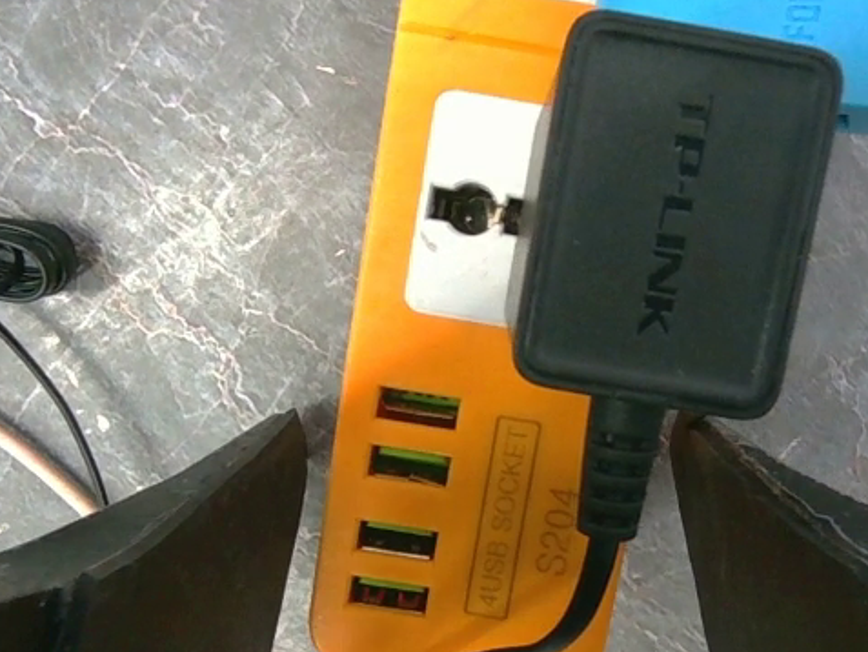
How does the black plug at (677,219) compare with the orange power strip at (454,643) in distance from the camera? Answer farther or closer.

Closer

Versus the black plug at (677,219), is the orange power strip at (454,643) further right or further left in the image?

Left

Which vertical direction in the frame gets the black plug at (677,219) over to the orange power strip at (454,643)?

Down

